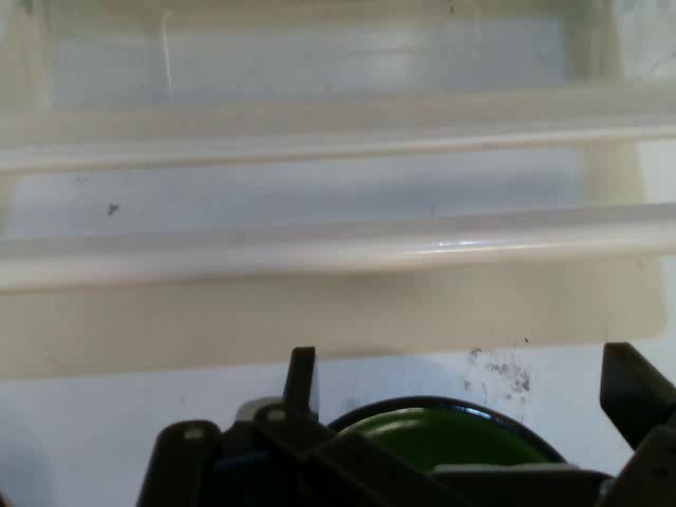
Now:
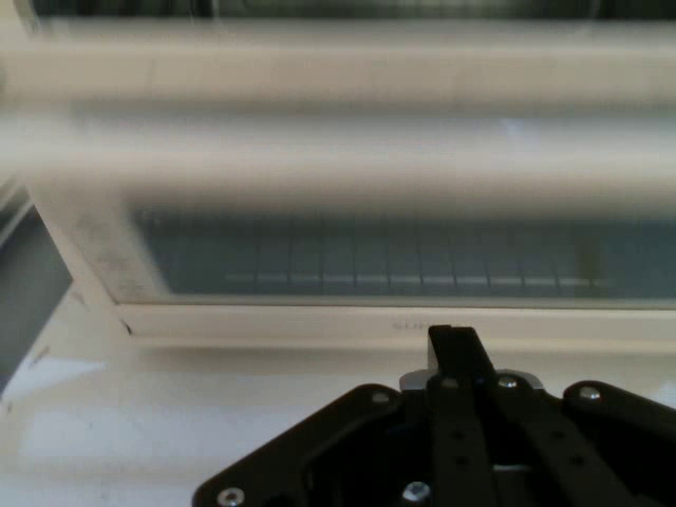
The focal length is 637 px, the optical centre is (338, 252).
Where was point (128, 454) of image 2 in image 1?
[35, 87]
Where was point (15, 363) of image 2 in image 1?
out of view
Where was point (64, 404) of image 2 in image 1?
out of view
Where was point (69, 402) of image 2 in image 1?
out of view
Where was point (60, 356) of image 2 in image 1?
out of view
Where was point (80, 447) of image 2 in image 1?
out of view
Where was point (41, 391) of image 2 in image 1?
out of view
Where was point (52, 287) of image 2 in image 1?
out of view
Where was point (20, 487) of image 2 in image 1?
out of view
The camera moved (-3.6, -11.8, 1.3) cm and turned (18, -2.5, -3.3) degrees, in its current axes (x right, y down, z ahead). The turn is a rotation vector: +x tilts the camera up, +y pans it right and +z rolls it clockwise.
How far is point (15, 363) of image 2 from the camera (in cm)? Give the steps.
Same point in image 1: out of view, so can't triangulate
Estimated depth ≈ 47.9 cm
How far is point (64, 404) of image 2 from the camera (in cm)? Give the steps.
Same point in image 1: out of view, so can't triangulate
Estimated depth ≈ 45.6 cm
